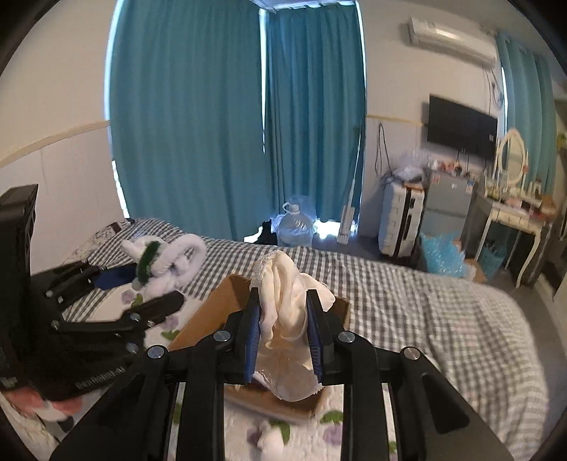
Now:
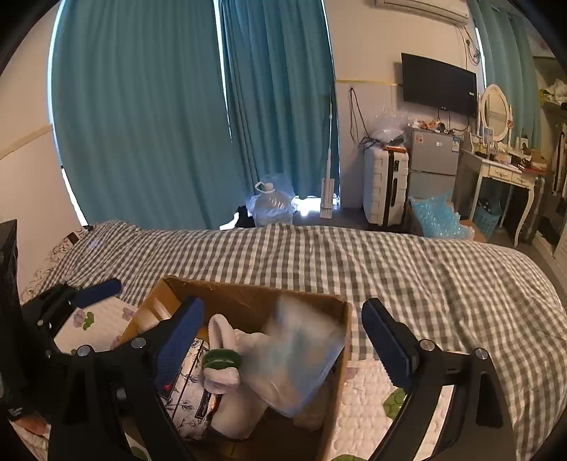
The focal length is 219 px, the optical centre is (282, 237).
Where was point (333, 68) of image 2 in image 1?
[365, 103]
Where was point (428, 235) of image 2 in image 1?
[429, 270]
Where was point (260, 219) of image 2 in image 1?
[283, 237]
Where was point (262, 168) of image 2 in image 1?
[289, 189]
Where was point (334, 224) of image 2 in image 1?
[349, 251]
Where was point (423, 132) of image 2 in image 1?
[440, 174]
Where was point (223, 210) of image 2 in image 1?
[249, 223]
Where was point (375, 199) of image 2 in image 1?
[390, 231]
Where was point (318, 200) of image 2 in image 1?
[337, 225]
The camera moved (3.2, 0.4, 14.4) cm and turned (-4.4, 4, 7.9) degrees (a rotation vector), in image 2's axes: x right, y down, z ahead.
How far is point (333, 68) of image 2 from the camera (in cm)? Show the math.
Same point in image 1: (365, 103)
Lens distortion: too large to triangulate
Depth by eye ≈ 134.7 cm
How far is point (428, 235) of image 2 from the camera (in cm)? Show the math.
Same point in image 1: (429, 270)
Lens distortion: too large to triangulate
Depth by eye ≈ 103.1 cm
